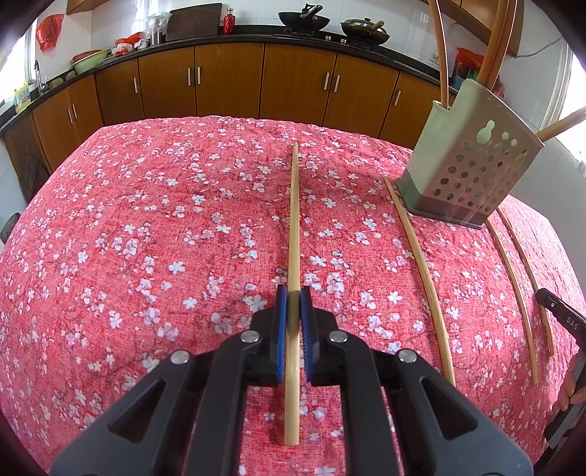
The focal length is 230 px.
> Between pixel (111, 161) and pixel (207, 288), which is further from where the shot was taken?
Pixel (111, 161).
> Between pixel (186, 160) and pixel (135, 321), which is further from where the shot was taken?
Pixel (186, 160).
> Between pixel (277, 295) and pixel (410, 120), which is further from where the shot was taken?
Pixel (410, 120).
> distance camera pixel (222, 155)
21.3 cm.
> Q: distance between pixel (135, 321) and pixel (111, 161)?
21.0 cm.
